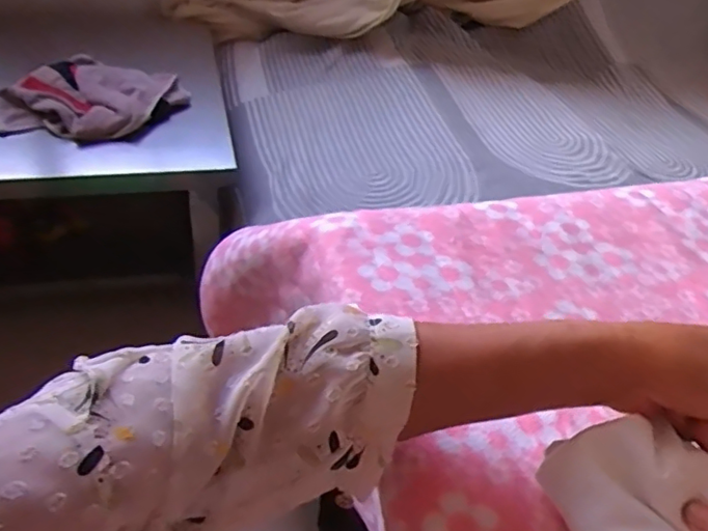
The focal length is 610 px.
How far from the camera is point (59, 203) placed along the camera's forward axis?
1.22 m

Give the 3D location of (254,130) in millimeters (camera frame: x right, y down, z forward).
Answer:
(-193, -264, 1197)

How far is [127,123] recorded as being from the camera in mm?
1051

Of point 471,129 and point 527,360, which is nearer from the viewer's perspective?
point 527,360

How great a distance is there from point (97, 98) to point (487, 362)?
1.04 metres

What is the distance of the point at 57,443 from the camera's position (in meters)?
0.26

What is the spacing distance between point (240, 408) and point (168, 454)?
0.137 feet

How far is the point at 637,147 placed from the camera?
1.18 meters

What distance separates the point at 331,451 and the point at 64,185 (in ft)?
2.67

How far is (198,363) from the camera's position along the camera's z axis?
1.061 ft

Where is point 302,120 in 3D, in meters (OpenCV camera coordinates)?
(-0.103, -0.291, 1.234)

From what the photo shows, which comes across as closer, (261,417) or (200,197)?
(261,417)

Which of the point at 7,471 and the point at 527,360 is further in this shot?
the point at 527,360

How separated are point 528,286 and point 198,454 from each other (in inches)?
12.39

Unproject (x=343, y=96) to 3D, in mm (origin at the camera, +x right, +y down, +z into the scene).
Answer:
(-23, -354, 1290)

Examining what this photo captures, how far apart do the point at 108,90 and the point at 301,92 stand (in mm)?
387

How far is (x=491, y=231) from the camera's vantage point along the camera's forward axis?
55.7 centimetres

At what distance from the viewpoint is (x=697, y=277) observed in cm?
54.1

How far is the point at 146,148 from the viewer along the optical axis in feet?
3.39

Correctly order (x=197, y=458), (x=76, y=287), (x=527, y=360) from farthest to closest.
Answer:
(x=76, y=287), (x=527, y=360), (x=197, y=458)

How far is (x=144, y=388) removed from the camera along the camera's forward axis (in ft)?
1.01

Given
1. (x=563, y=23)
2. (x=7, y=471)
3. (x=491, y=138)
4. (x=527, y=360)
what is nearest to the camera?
(x=7, y=471)

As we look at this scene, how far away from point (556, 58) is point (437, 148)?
608 millimetres
